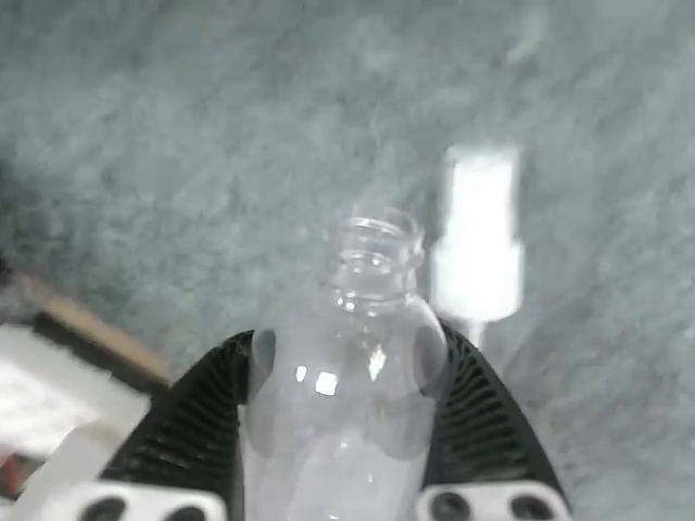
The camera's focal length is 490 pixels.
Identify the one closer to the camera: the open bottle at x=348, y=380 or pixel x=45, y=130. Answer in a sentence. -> Of the open bottle at x=348, y=380 and pixel x=45, y=130, nearest the camera position is the open bottle at x=348, y=380.
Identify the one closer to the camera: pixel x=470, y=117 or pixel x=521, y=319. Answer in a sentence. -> Of pixel x=470, y=117 and pixel x=521, y=319, nearest the camera position is pixel x=470, y=117.
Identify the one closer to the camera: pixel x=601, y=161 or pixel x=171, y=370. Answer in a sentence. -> Of pixel x=601, y=161 and pixel x=171, y=370, nearest the camera position is pixel x=601, y=161.
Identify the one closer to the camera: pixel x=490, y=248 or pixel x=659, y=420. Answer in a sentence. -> Of pixel x=490, y=248 and pixel x=659, y=420, nearest the camera position is pixel x=490, y=248.
